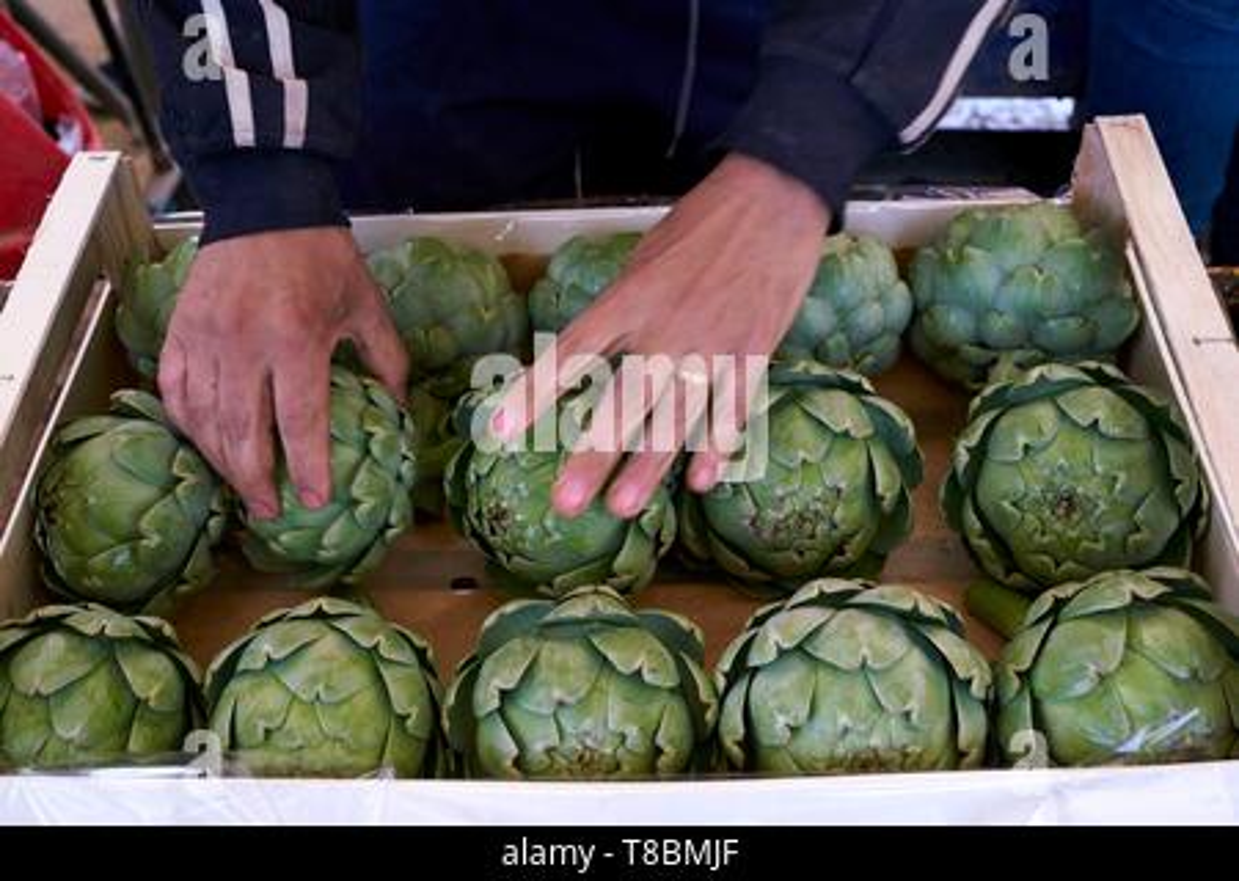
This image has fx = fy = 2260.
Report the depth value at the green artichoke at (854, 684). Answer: 954 mm
